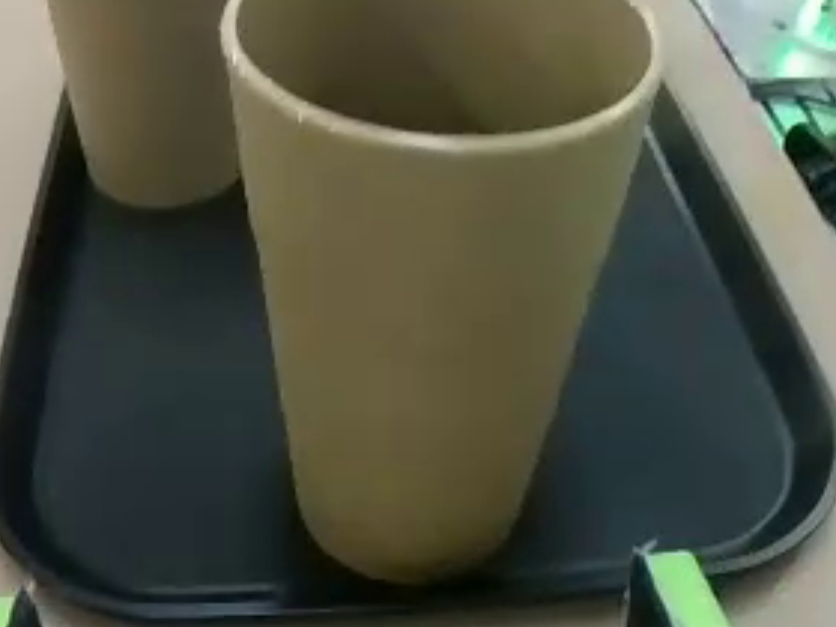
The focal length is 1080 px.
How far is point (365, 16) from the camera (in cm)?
24.6
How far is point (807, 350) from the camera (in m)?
0.339
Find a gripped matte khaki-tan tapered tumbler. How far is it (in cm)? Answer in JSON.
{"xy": [443, 88], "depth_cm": 25.8}
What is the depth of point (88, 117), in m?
0.384
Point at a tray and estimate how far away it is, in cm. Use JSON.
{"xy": [138, 491], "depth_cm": 31.1}
